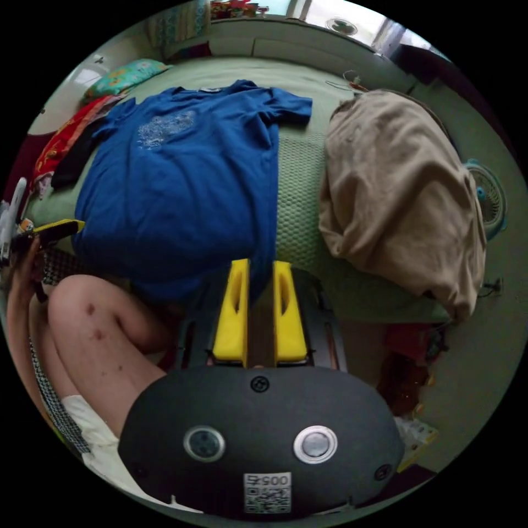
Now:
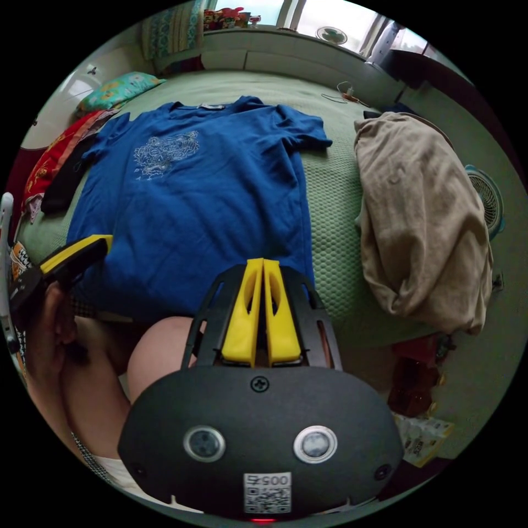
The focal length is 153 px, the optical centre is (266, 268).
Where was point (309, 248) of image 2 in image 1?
[275, 203]
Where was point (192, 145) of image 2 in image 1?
[187, 121]
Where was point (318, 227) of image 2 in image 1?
[285, 187]
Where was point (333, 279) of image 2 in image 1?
[294, 232]
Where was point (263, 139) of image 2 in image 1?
[247, 114]
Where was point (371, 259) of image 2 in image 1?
[327, 212]
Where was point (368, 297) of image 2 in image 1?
[330, 253]
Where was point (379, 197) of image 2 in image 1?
[336, 154]
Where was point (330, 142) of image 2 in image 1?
[312, 117]
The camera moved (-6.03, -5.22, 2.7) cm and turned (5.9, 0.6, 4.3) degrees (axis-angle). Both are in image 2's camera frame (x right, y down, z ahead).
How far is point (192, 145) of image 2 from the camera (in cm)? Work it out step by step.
Same point in image 1: (187, 121)
Lens distortion: too large to triangulate
Depth ~ 25.1 cm
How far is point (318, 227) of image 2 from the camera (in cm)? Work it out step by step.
Same point in image 1: (285, 187)
Lens distortion: too large to triangulate
Depth ~ 22.5 cm
